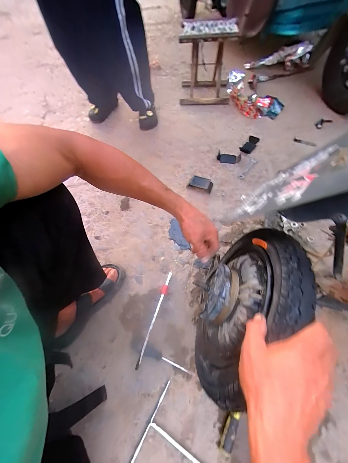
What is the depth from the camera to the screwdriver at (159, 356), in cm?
49.3
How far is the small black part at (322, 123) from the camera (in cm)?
91.8
